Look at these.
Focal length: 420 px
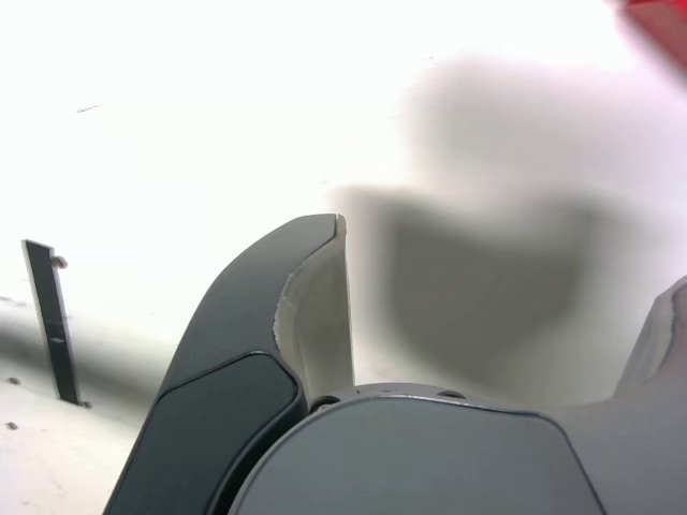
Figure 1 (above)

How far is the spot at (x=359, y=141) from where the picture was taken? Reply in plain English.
188 mm.

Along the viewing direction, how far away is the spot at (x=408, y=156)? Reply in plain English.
It's about 187 mm away.

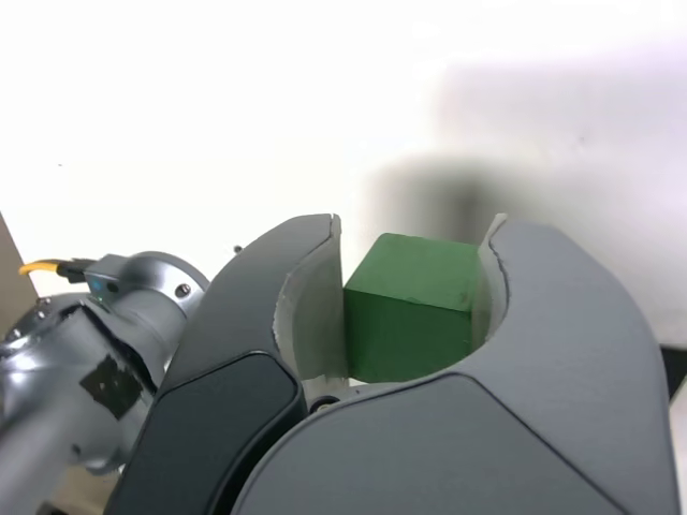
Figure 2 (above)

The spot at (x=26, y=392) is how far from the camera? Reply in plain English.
249 mm.

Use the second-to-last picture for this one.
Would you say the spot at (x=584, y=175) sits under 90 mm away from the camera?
no

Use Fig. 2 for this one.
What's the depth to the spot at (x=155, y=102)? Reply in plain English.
Looks like 283 mm.

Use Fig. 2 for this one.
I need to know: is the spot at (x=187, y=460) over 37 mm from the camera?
yes

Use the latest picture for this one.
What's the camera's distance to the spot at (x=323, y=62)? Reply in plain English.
I'd estimate 243 mm.

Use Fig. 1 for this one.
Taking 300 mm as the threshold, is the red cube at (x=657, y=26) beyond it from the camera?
no

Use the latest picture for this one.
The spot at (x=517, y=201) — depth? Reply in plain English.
Looks like 255 mm.

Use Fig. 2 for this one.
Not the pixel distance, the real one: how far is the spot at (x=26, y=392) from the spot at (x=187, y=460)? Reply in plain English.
About 256 mm.

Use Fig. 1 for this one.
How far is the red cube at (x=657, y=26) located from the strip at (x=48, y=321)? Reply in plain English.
About 371 mm apart.

